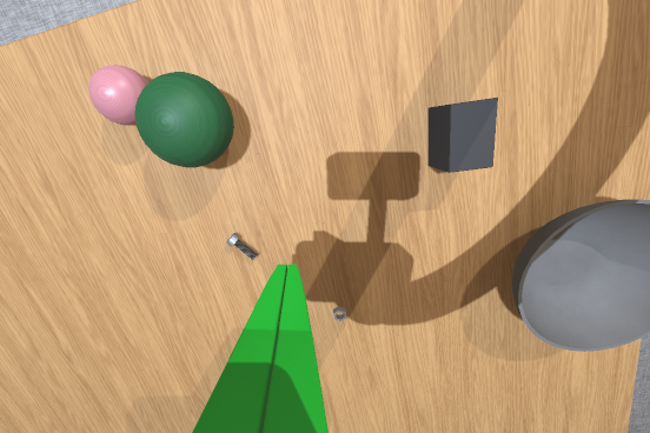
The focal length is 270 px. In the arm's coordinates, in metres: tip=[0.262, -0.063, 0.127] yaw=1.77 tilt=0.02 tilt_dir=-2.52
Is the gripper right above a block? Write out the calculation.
Block: pixel (463, 135)
Spot straight below the gripper: (296, 213)
Offset right in the image ≈ 0.120 m
Offset up in the image ≈ 0.075 m
Image right, in the arm's axes = (cos(yaw), sin(yaw)) = (cos(1.77), sin(1.77)) = (-0.198, 0.980)
Image up, in the arm's axes = (-sin(yaw), cos(yaw)) = (-0.980, -0.198)
Move = offset right * image right + offset up * image up = 0.120 * (-0.198, 0.980) + 0.075 * (-0.980, -0.198) = (-0.097, 0.103) m
Goal = tip + move = (0.262, -0.063) + (-0.097, 0.103) = (0.165, 0.040) m
Distance to move = sqrt((-0.097)^2 + 0.103^2) = 0.141 m
Lined up (within 0.02 m)? 0.141 >= 0.02, so no
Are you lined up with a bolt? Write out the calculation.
Bolt: pixel (241, 246)
Spot straight below the gripper: (296, 213)
Offset right in the image ≈ -0.051 m
Offset up in the image ≈ -0.031 m
Image right, in the arm's axes = (cos(yaw), sin(yaw)) = (cos(1.77), sin(1.77)) = (-0.198, 0.980)
Image up, in the arm's axes = (-sin(yaw), cos(yaw)) = (-0.980, -0.198)
Move = offset right * image right + offset up * image up = -0.051 * (-0.198, 0.980) + (-0.031) * (-0.980, -0.198) = (0.040, -0.044) m
Goal = tip + move = (0.262, -0.063) + (0.040, -0.044) = (0.302, -0.107) m
Distance to move = sqrt(0.040^2 + (-0.044)^2) = 0.059 m
Lined up (within 0.02 m)? 0.059 >= 0.02, so no
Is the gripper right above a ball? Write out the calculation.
Ball: pixel (184, 119)
Spot straight below the gripper: (296, 213)
Offset right in the image ≈ -0.068 m
Offset up in the image ≈ 0.082 m
Image right, in the arm's axes = (cos(yaw), sin(yaw)) = (cos(1.77), sin(1.77)) = (-0.198, 0.980)
Image up, in the arm's axes = (-sin(yaw), cos(yaw)) = (-0.980, -0.198)
Move = offset right * image right + offset up * image up = -0.068 * (-0.198, 0.980) + 0.082 * (-0.980, -0.198) = (-0.067, -0.083) m
Goal = tip + move = (0.262, -0.063) + (-0.067, -0.083) = (0.195, -0.146) m
Distance to move = sqrt((-0.067)^2 + (-0.083)^2) = 0.107 m
Lined up (within 0.02 m)? 0.107 >= 0.02, so no
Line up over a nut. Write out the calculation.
Nut: pixel (342, 315)
Spot straight below the gripper: (296, 213)
Offset right in the image ≈ 0.049 m
Offset up in the image ≈ -0.111 m
Image right, in the arm's axes = (cos(yaw), sin(yaw)) = (cos(1.77), sin(1.77)) = (-0.198, 0.980)
Image up, in the arm's axes = (-sin(yaw), cos(yaw)) = (-0.980, -0.198)
Move = offset right * image right + offset up * image up = 0.049 * (-0.198, 0.980) + (-0.111) * (-0.980, -0.198) = (0.099, 0.070) m
Goal = tip + move = (0.262, -0.063) + (0.099, 0.070) = (0.361, 0.007) m
Distance to move = sqrt(0.099^2 + 0.070^2) = 0.121 m
Lined up before moving (within 0.02 m)? 0.121 >= 0.02, so no
